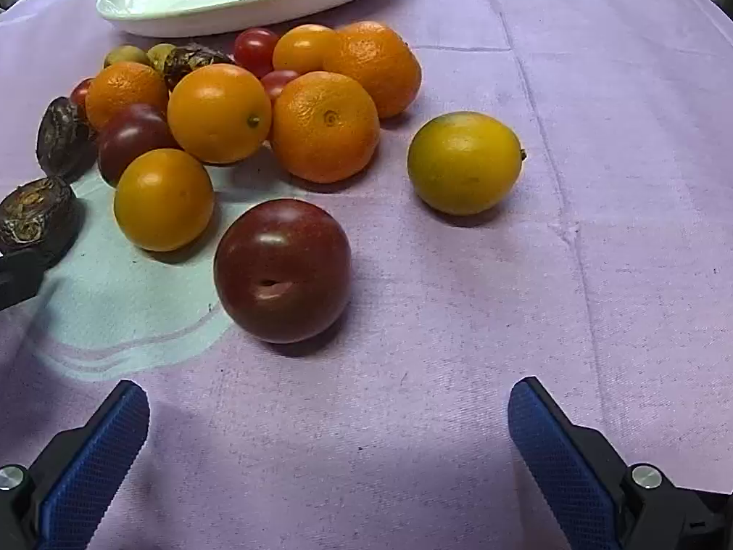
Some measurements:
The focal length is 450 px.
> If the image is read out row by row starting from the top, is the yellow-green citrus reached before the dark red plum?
yes
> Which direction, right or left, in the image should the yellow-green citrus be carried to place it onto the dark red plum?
left
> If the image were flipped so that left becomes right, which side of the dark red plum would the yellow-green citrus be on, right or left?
left
